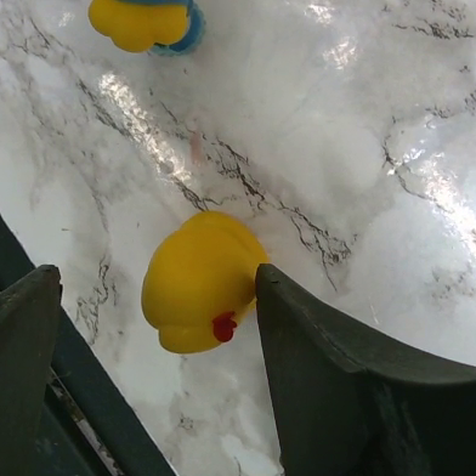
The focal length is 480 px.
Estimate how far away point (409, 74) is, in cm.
16.3
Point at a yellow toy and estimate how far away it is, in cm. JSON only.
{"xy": [198, 284], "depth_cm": 14.3}
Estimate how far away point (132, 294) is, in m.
0.205
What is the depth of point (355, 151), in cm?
17.2
